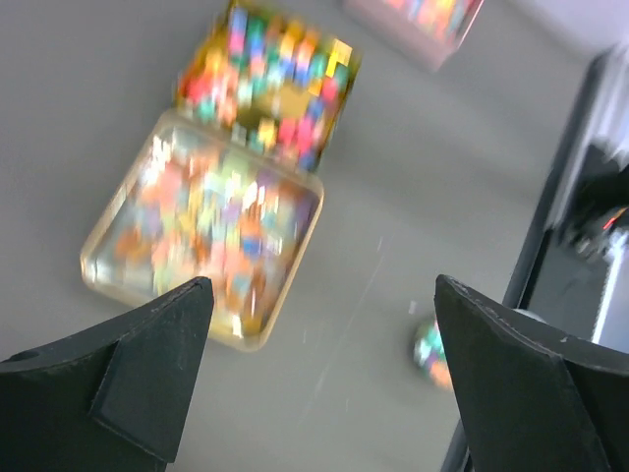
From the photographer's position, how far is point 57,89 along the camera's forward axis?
0.410 metres

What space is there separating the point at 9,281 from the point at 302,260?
29.3cm

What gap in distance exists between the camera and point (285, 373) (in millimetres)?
427

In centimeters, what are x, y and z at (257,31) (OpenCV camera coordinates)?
(-7.7, -25.1, 46.8)

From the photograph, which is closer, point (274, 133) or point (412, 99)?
point (274, 133)

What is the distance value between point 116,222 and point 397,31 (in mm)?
442

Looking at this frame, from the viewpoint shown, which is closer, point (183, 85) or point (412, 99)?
point (183, 85)

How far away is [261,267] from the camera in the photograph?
0.427 metres

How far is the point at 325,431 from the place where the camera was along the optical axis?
42.8 centimetres

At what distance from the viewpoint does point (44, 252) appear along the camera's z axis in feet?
1.245

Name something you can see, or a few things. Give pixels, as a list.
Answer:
- small clear jar [432,354]

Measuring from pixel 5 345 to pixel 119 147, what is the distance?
22.2cm

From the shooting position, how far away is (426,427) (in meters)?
0.465

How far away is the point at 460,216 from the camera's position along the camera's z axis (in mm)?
531

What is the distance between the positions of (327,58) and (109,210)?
1.035ft

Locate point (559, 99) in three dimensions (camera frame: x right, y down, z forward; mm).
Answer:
(399, -227, 631)

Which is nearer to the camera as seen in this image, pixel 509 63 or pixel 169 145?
pixel 169 145

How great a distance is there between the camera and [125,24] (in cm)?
44.4
